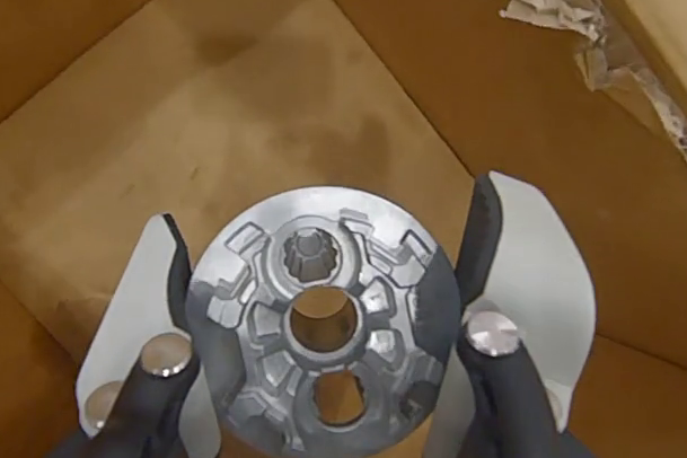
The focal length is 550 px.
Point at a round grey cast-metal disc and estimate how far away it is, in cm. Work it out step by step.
Pixel: (348, 239)
Endpoints: (286, 192), (370, 454)
Apparent size = sqrt((370 - 286)^2 + (454 - 192)^2) = 275 px
True size: about 6.0 cm
Depth = focal length * true size / apparent size = 550 * 6.0 / 275 = 12.0 cm
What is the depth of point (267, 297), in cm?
11.7
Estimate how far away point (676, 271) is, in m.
0.194
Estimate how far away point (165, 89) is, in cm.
27.2
